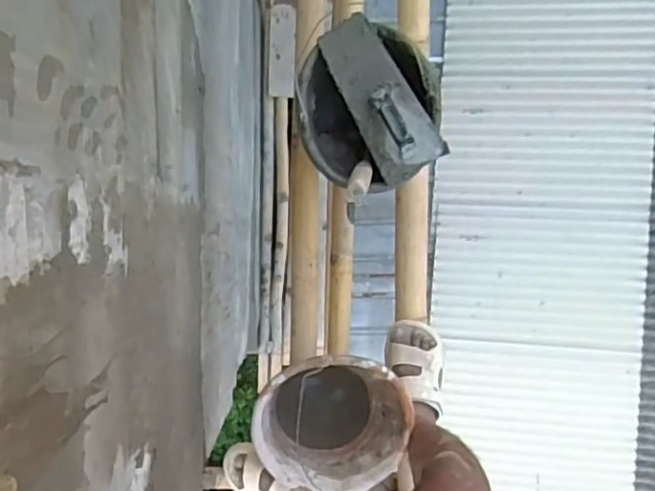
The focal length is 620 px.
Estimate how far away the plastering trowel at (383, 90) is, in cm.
107.4
